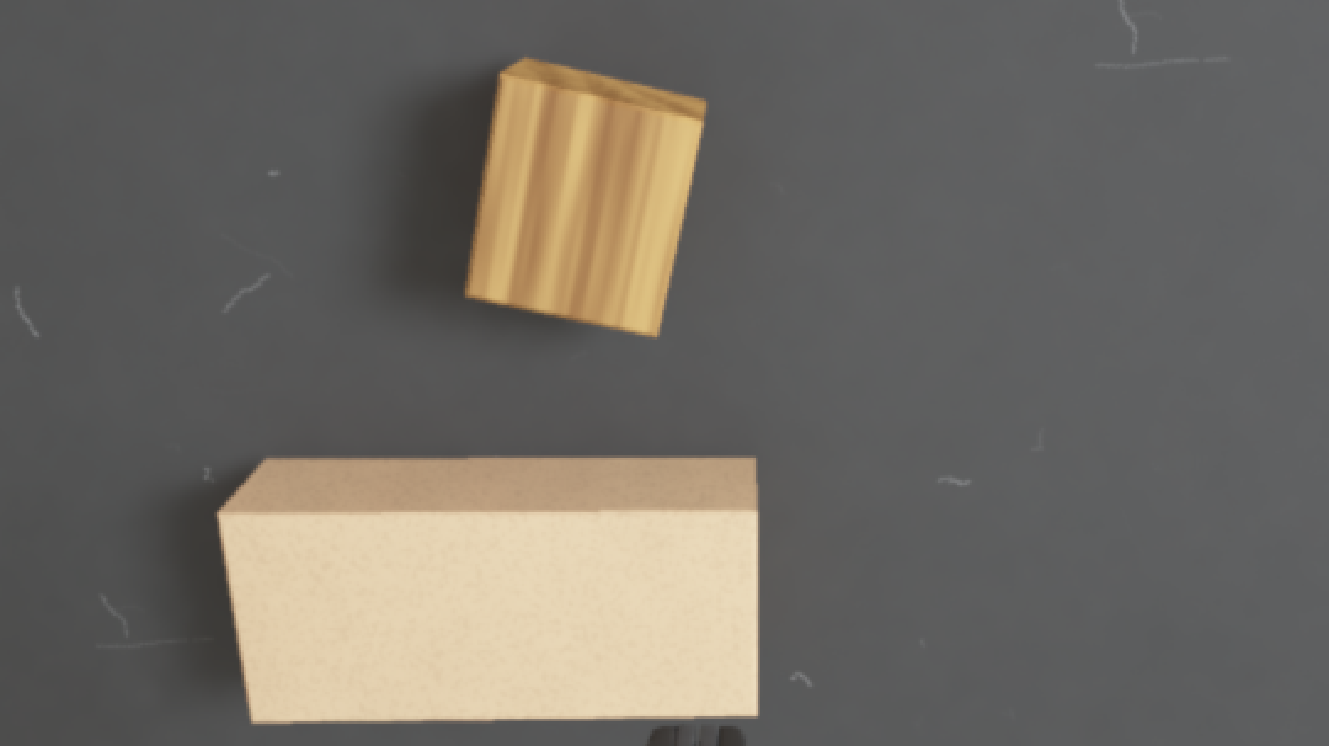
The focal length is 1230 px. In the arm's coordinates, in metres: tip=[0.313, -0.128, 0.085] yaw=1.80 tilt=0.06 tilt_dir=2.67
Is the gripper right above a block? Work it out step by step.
Block: at (582, 195)
Going straight down, the gripper lands at: (717, 358)
Offset right in the picture: about -0.025 m
Offset up in the picture: about 0.044 m
Picture right, in the arm's axes = (cos(yaw), sin(yaw)) = (cos(1.80), sin(1.80)) = (-0.227, 0.974)
Picture up, in the arm's axes = (-sin(yaw), cos(yaw)) = (-0.974, -0.227)
Move = offset right * picture right + offset up * picture up = -0.025 * (-0.227, 0.974) + 0.044 * (-0.974, -0.227) = (-0.037, -0.034) m
Goal = tip + move = (0.313, -0.128) + (-0.037, -0.034) = (0.276, -0.162) m
Length of the move = sqrt((-0.037)^2 + (-0.034)^2) = 0.050 m
Lined up (within 0.02 m)? 0.050 >= 0.02, so no
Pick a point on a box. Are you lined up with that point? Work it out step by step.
Box: at (495, 587)
Going straight down, the gripper lands at: (717, 358)
Offset right in the picture: about -0.048 m
Offset up in the picture: about -0.041 m
Picture right, in the arm's axes = (cos(yaw), sin(yaw)) = (cos(1.80), sin(1.80)) = (-0.227, 0.974)
Picture up, in the arm's axes = (-sin(yaw), cos(yaw)) = (-0.974, -0.227)
Move = offset right * picture right + offset up * picture up = -0.048 * (-0.227, 0.974) + (-0.041) * (-0.974, -0.227) = (0.051, -0.037) m
Goal = tip + move = (0.313, -0.128) + (0.051, -0.037) = (0.364, -0.165) m
Length of the move = sqrt(0.051^2 + (-0.037)^2) = 0.063 m
Lined up (within 0.02 m)? 0.063 >= 0.02, so no
